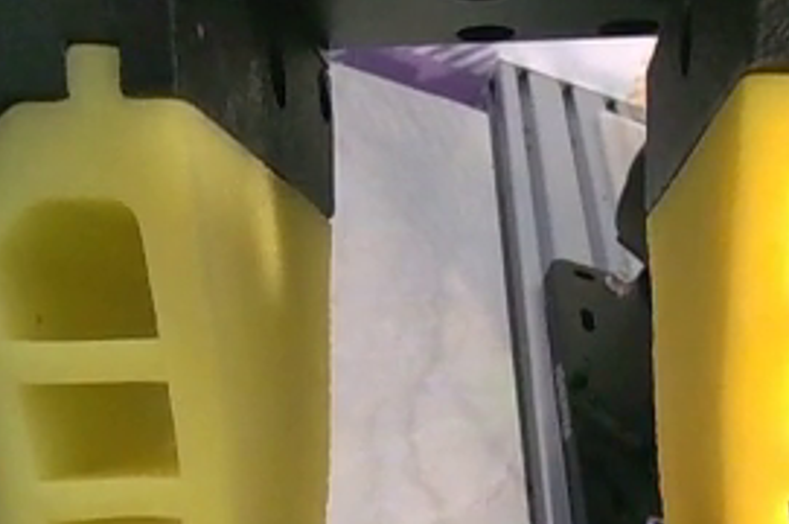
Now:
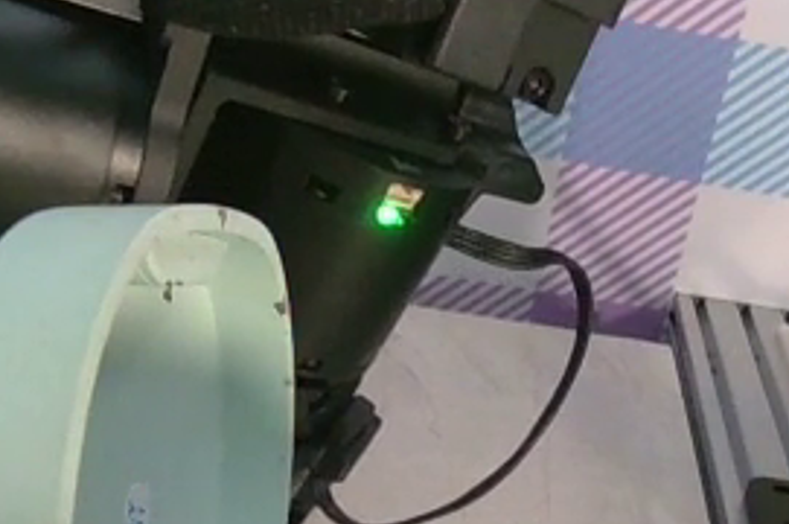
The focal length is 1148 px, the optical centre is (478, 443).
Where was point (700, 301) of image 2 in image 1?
[523, 72]
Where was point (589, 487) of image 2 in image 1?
[387, 246]
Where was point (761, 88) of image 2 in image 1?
out of view
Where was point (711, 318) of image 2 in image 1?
[532, 92]
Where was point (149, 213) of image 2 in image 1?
moved
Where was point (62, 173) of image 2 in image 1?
out of view
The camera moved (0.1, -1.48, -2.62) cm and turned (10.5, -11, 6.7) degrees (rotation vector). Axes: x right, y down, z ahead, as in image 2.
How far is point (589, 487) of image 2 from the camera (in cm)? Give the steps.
Match in image 1: (387, 246)
Lens distortion: small
Without the rotation = (387, 246) rotated by (-10.5, 11, -6.7) degrees = (598, 457)
Parallax in y = 457 - 487 = -30 px
Pixels from centre = 457 - 443 = 14 px
Depth = (focal length × move down - pixels from centre × move ahead) / parallax = (1148 × (-1.48) - 14 × (-2.62)) / (-30) = (-1699.04 - (-36.68)) / (-30) = -1662.36 / (-30) = 55.4 cm
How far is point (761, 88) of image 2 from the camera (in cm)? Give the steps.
Match in image 1: out of view, so can't triangulate
Estimated depth ≈ 67.9 cm
